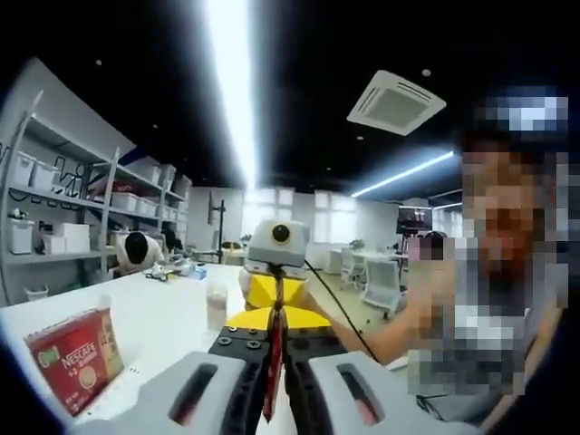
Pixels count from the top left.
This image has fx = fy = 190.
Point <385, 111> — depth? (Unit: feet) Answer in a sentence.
I'd estimate 5.3 ft.
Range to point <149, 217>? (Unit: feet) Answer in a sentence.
Point <149, 217> sits about 8.7 ft away.
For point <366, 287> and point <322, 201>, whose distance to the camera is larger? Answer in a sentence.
I think point <322, 201>.
